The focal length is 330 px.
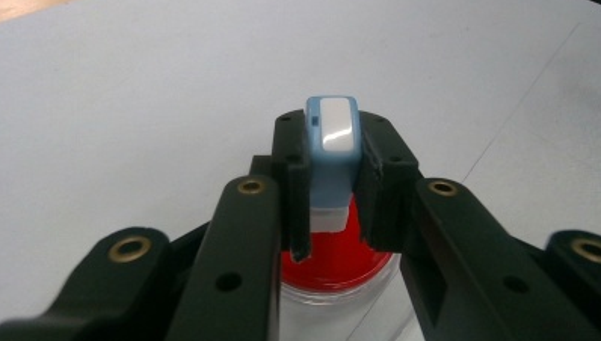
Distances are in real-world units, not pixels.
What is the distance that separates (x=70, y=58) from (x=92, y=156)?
8.4 centimetres

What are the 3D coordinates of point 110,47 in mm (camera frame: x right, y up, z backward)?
(-126, 82, -218)

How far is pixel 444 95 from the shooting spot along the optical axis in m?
0.23

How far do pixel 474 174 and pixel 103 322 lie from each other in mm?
195

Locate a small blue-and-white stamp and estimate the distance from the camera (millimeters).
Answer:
[332,141], 100 millimeters

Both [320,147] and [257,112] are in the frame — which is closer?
[320,147]

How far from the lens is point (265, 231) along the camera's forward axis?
6.5cm

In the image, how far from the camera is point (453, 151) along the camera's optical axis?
0.652 ft

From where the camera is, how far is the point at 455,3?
0.31 meters

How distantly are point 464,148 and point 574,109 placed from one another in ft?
0.36

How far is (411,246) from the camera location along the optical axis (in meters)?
0.08

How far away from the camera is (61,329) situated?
43 mm

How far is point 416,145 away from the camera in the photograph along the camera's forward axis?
0.20 m

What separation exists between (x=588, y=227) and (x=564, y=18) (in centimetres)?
24.4

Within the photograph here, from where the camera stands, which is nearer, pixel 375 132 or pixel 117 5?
pixel 375 132

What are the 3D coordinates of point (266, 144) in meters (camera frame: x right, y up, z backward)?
(-0.019, 0.015, -0.187)

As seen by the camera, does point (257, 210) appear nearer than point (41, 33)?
Yes

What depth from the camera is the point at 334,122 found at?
0.341 feet
